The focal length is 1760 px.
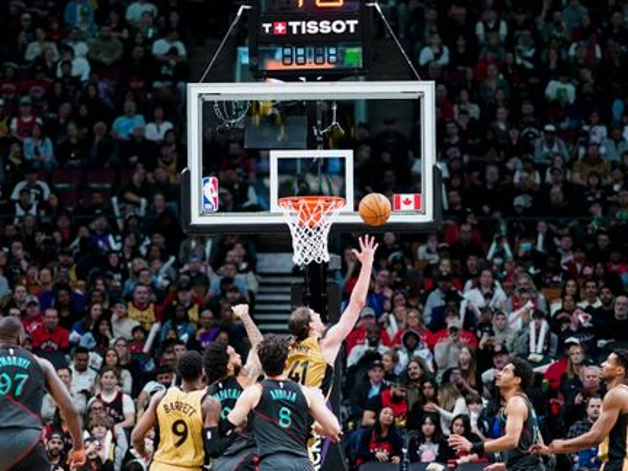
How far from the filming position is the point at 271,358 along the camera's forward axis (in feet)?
43.4

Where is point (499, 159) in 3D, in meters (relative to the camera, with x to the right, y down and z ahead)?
(2.94, -1.21, 28.01)

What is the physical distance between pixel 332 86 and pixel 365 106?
48.8 ft

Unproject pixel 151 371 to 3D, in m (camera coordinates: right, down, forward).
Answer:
(-2.02, 1.69, 21.85)

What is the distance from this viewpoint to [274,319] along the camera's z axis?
992 inches

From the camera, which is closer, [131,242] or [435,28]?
[131,242]

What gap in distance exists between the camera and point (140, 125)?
2886 cm

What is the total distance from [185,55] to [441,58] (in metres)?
4.40

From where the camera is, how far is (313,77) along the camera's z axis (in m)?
16.2

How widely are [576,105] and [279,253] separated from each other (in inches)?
250

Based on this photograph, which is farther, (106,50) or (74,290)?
(106,50)

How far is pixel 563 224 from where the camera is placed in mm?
25964

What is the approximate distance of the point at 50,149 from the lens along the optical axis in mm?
28263

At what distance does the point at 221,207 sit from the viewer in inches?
995

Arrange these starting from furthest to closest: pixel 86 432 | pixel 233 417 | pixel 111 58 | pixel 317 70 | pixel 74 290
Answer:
pixel 111 58 > pixel 74 290 > pixel 86 432 > pixel 317 70 > pixel 233 417

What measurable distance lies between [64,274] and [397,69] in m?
9.30

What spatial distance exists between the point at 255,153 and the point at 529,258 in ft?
16.4

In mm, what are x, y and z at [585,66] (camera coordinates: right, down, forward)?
(4629, -2890, 30196)

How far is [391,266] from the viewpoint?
24.7m

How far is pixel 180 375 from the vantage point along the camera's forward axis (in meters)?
14.1

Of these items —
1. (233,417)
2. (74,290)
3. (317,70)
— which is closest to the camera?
(233,417)

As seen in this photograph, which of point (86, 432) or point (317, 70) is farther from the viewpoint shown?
point (86, 432)

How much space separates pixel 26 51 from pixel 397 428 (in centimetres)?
1332
